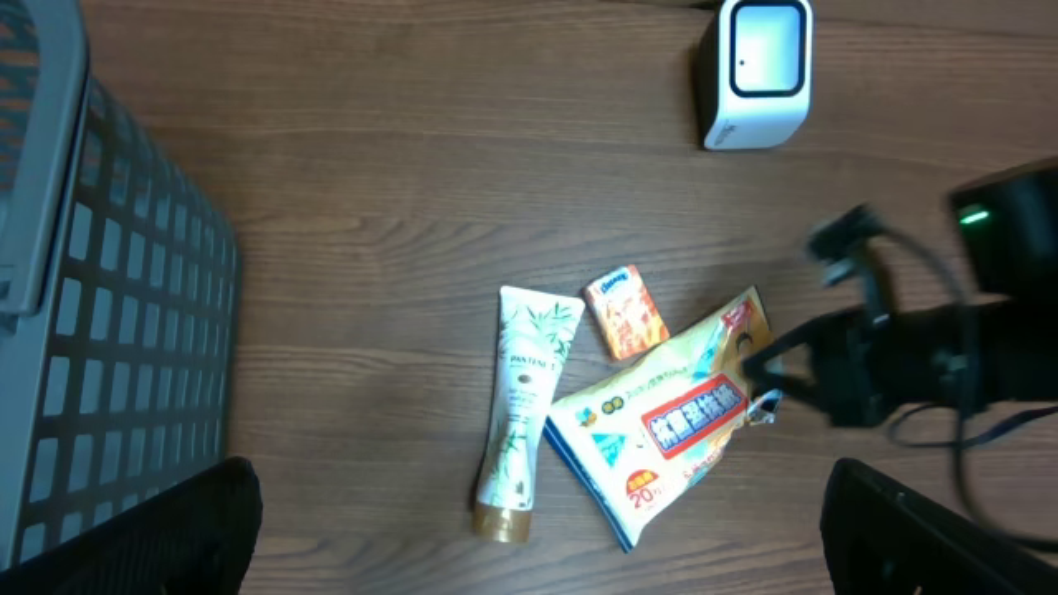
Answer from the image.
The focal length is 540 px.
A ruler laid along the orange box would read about 7.7 centimeters.
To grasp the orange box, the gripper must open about 5.2 centimeters.
